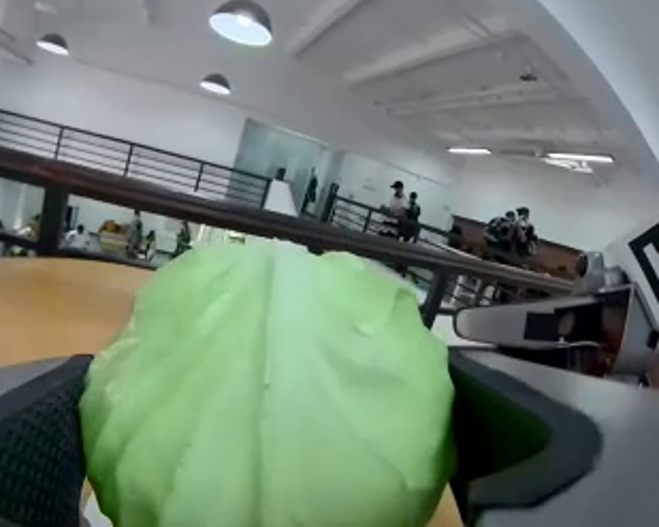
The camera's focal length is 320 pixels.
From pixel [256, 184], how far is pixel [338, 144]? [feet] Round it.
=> 6
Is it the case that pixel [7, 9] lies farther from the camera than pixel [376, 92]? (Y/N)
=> N
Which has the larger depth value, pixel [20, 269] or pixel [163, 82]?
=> pixel [163, 82]
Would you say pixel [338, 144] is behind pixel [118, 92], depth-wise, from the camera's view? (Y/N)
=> Y
